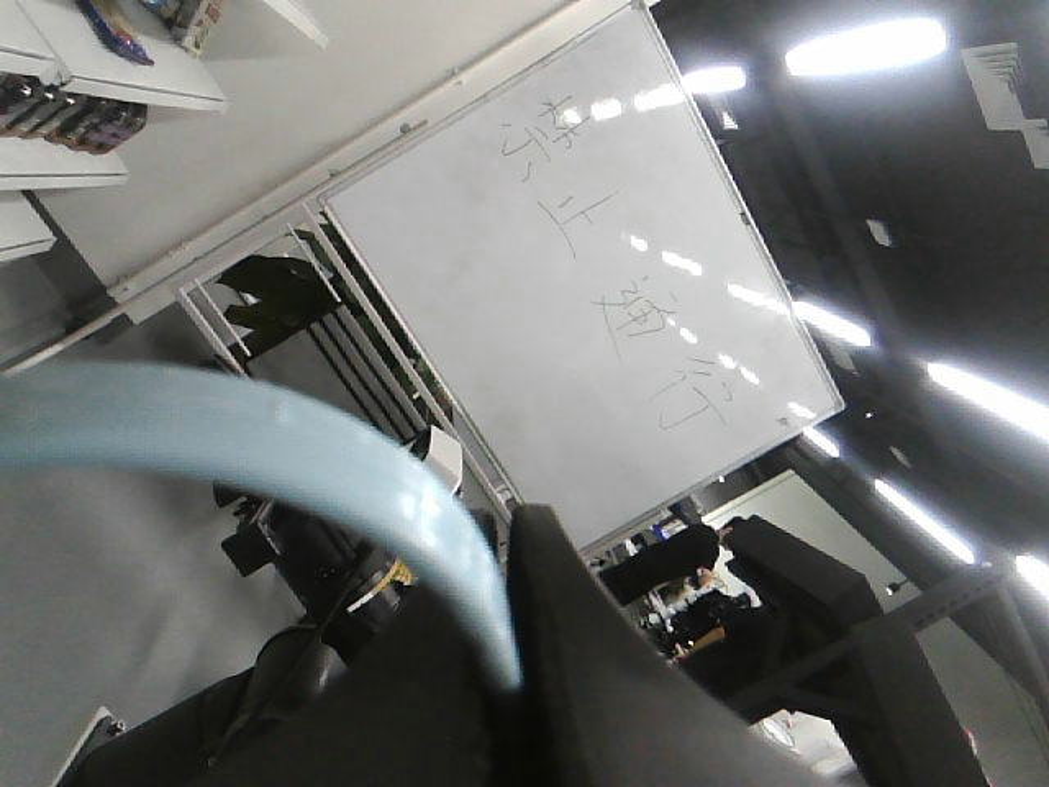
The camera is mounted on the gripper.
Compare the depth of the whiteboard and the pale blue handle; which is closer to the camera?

It looks like the pale blue handle is nearer.

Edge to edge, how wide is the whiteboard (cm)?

Best guess: 86.8 centimeters.

